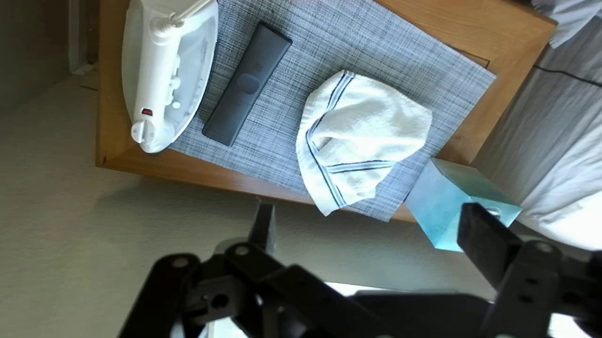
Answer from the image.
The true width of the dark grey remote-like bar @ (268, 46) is 4.4 cm.
